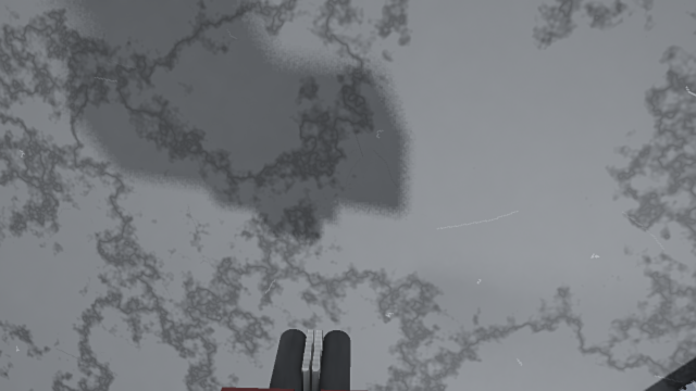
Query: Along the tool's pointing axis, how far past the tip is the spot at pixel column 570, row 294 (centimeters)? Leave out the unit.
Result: 4.5
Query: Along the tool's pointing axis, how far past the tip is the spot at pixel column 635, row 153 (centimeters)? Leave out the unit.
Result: 4.7
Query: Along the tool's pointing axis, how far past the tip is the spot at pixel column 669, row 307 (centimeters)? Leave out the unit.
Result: 3.9
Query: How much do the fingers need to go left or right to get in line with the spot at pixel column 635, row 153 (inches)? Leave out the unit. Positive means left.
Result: -4.4
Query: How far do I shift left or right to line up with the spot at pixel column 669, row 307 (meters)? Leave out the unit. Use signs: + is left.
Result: -0.130
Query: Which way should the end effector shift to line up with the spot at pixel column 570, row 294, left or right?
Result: right
